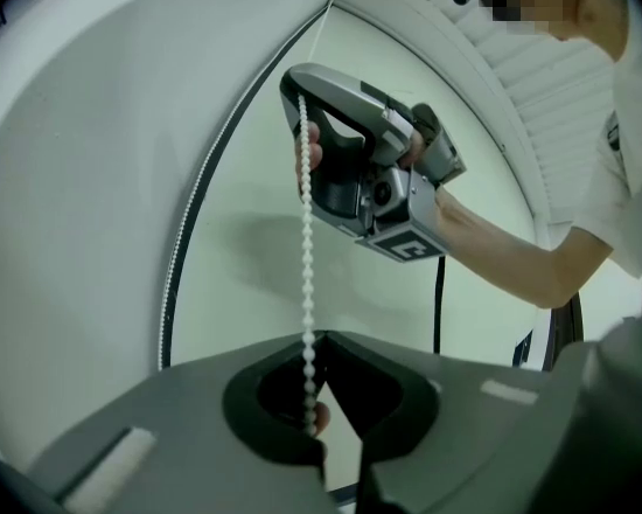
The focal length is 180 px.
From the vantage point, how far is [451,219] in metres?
0.152

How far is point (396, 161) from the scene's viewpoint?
0.132 meters

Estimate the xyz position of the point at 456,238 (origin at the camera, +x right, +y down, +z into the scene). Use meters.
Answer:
(0.142, -0.018, 0.155)

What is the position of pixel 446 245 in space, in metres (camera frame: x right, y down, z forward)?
(0.099, -0.008, 0.121)

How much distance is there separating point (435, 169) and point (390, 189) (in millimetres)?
44

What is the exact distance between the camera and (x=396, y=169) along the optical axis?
0.371 feet

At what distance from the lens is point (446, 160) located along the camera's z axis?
108 mm

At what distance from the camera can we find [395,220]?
4.96 inches

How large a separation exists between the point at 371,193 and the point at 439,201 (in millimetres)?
75

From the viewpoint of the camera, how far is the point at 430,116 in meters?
0.115

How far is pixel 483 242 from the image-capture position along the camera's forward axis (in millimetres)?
148

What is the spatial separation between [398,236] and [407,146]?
0.074 metres

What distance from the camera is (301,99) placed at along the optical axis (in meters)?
0.105

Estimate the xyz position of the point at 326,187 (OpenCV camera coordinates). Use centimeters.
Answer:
(0.4, -6.0, 14.6)

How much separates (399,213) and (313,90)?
0.366 feet

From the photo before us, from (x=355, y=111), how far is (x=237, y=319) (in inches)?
9.21

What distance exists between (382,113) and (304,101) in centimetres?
6.1

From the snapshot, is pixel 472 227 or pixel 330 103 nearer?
pixel 330 103

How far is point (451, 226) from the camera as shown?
0.153m
